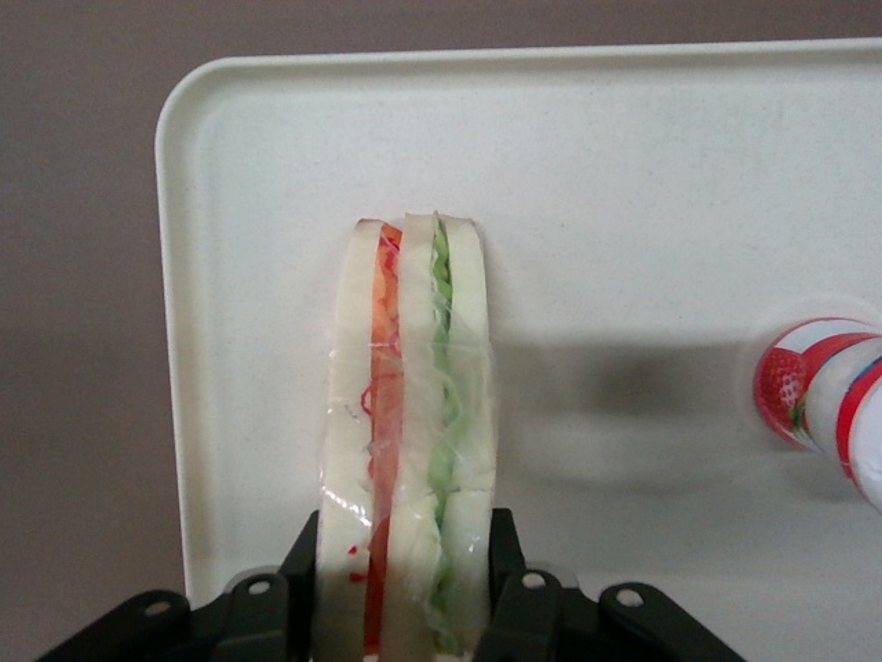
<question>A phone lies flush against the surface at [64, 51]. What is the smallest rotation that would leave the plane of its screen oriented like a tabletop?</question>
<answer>approx. 0°</answer>
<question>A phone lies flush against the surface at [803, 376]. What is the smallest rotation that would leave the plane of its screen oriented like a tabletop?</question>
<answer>approx. 89°</answer>
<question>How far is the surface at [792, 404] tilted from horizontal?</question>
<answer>approx. 87°</answer>
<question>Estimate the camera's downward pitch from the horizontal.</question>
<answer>approx. 79°</answer>
